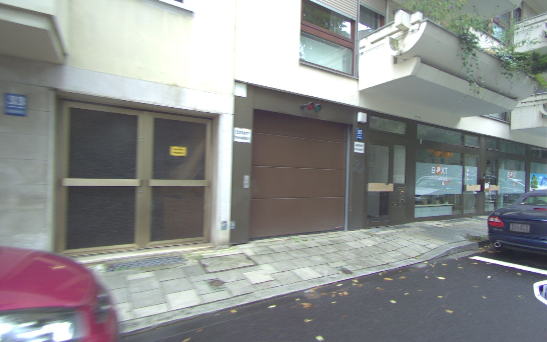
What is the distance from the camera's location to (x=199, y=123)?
511cm

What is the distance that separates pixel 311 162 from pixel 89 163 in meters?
4.10

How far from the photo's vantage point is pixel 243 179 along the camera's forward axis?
5098 millimetres

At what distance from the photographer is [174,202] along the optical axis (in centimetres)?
480

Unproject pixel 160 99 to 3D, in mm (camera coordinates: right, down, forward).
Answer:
(-1769, -1092, 4311)

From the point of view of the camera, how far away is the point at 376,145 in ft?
28.4

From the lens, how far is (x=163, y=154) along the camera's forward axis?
4639mm

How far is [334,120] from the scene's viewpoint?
6.44 m

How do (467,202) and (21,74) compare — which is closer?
(21,74)

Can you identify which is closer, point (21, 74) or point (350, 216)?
point (21, 74)

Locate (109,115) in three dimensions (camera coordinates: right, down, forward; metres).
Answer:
(-2.49, -0.83, 4.22)

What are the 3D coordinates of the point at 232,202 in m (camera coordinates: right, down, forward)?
(-0.76, 0.51, 5.01)

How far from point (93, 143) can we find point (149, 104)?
0.98 meters

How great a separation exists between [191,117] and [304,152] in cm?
249

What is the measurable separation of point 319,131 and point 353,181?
4.66 feet

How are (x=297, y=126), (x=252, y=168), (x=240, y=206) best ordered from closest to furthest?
(x=240, y=206) < (x=252, y=168) < (x=297, y=126)

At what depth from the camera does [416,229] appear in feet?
22.6

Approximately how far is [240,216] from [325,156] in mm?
2550

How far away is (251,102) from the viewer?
517 centimetres

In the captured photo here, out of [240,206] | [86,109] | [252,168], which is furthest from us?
[252,168]

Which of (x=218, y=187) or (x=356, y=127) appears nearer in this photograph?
(x=218, y=187)

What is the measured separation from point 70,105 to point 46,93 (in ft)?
1.10

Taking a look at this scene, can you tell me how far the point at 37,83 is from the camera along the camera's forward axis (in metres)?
3.55
